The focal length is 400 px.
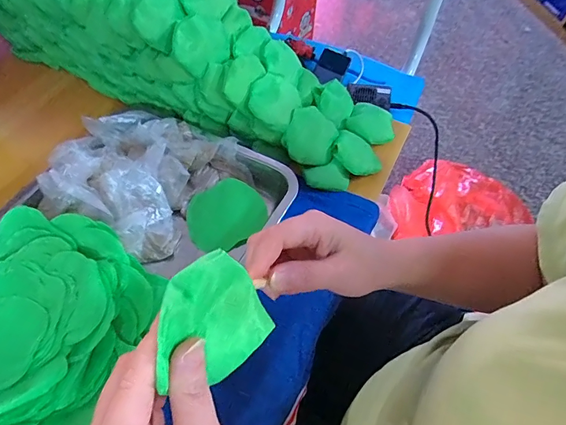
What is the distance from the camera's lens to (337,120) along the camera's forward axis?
1.764ft

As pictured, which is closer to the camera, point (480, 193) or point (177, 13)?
point (177, 13)

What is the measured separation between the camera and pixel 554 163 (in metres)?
1.62

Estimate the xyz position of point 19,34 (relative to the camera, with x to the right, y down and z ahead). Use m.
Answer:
(-0.402, -0.271, 0.607)

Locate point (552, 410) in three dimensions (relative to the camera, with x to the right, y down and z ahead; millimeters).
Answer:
(145, 107, 214)

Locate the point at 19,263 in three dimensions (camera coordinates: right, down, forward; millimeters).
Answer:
(-259, 50, 392)

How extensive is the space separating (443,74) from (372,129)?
1.48 m

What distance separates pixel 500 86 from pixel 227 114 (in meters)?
1.92

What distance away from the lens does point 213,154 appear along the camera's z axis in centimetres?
47.3

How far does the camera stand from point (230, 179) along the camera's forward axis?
466 mm

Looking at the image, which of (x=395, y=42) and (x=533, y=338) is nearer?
(x=533, y=338)

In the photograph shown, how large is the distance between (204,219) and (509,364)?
0.32 metres

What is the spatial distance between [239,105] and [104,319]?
0.913 ft

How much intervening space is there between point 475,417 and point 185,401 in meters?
0.17

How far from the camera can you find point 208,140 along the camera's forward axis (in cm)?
48.5

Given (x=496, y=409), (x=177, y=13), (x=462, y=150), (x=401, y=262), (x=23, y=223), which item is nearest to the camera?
(x=496, y=409)

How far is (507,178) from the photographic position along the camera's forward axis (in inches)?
56.46

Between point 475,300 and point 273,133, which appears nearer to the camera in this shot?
point 475,300

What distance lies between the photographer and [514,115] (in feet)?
5.86

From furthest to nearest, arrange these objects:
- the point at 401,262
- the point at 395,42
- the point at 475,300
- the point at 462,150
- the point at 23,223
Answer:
the point at 395,42 → the point at 462,150 → the point at 23,223 → the point at 475,300 → the point at 401,262

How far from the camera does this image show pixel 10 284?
38.4 centimetres

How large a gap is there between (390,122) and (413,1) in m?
2.33

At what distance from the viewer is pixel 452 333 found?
1.336ft
